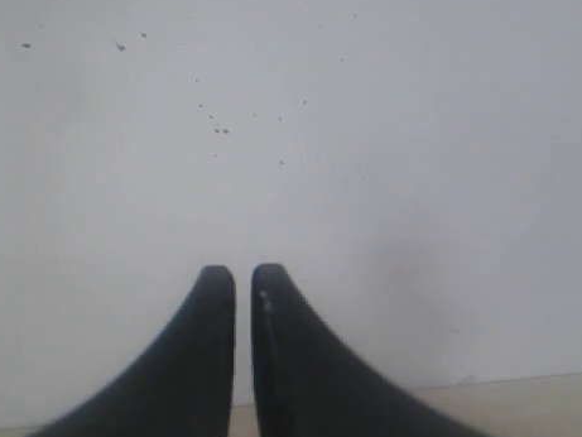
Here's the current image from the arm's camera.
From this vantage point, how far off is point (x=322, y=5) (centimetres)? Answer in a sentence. It's roughly 68.6 cm from the lens.
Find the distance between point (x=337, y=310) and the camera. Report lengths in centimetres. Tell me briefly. Maybe 75.6 cm.
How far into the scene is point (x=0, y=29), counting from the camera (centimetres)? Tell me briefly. Depth: 62.3 cm.
